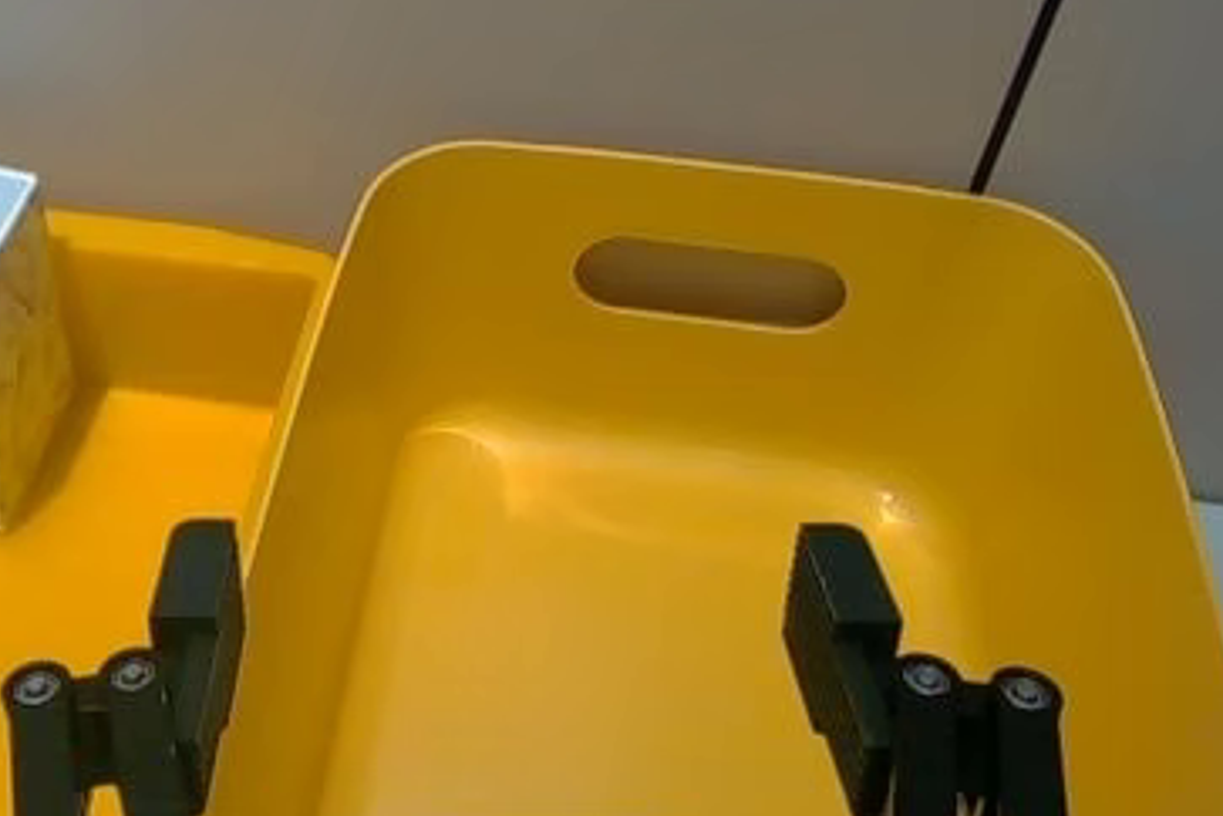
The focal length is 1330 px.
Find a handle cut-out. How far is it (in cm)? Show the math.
Location: (709, 284)
Opposite edges: (574, 267), (845, 298)
Size in the image = √((845 - 574)² + (298 - 267)²) = 273 px
Actual size ≈ 8.2 cm
Distance from the camera = focal length × actual size / size in the image = 1330 × 8.2 / 273 = 39.9 cm
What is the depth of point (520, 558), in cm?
41.8
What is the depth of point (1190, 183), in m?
0.352
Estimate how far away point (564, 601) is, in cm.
40.9
